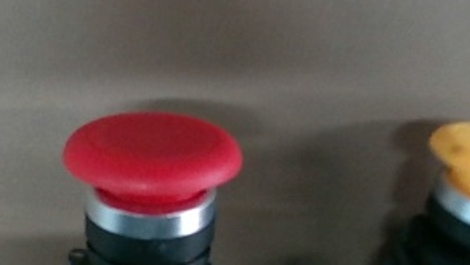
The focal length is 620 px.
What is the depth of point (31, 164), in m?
0.19
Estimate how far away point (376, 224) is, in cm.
19.0
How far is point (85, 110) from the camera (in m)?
0.18
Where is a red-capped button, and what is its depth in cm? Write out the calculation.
Position in the image: (148, 163)
Opposite edges: (64, 163), (241, 163)
Apparent size = 241 − 64 = 177 px
Actual size ≈ 3.9 cm
Depth = focal length × actual size / apparent size = 620 × 3.9 / 177 = 13.7 cm
